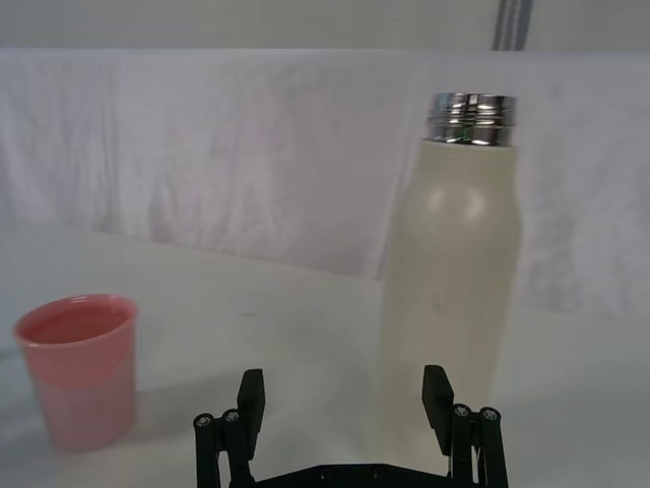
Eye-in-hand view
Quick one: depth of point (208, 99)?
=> Approximately 634mm.
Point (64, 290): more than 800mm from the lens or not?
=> Nope.
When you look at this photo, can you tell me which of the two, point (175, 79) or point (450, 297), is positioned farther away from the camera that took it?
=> It would be point (175, 79).
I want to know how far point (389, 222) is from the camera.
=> Roughly 593mm from the viewpoint.
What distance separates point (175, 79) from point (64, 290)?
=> Estimated: 371mm.
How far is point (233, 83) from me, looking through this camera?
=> Looks like 615mm.
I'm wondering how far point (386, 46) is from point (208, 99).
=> Looks like 360mm.
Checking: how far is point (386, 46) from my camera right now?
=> I'd estimate 761mm.
